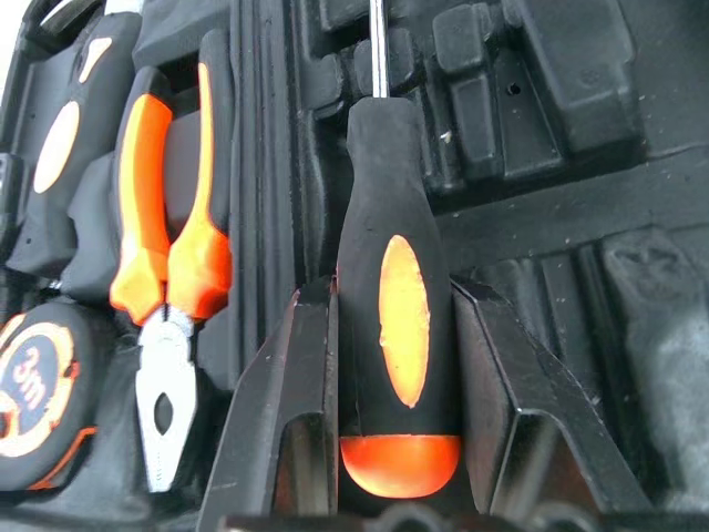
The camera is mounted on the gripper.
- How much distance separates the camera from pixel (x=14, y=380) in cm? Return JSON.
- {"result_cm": 14.8}
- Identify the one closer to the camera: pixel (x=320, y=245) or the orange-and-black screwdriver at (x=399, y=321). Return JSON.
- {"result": "orange-and-black screwdriver at (x=399, y=321)"}
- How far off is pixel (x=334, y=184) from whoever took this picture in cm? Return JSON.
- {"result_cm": 12.3}
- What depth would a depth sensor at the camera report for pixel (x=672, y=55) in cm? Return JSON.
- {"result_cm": 10.8}
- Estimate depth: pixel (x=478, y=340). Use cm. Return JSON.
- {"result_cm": 6.9}
